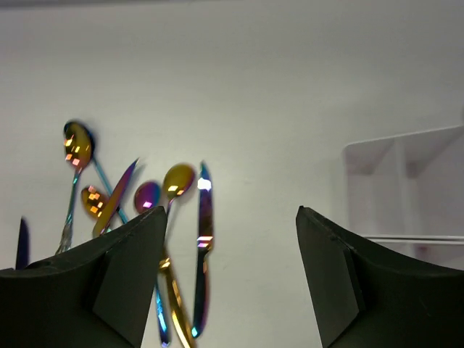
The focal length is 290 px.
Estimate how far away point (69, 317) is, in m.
0.064
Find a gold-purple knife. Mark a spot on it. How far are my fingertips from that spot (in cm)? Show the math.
Where the fingertips would meet: pixel (229, 212), depth ≈ 14.9 cm
Gold-purple knife: pixel (205, 186), depth ≈ 37.8 cm
Ahead = object depth - fingertip depth = 37.8 - 14.9 = 22.9 cm
Right of the fingertips ≈ -3.2 cm
Down from the fingertips ≈ -0.2 cm
Straight-line distance = √(ahead² + right² + down²) = √(22.9² + (-3.2)² + (-0.2)²) = 23.1 cm
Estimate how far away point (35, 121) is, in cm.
45.5
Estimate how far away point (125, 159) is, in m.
0.410
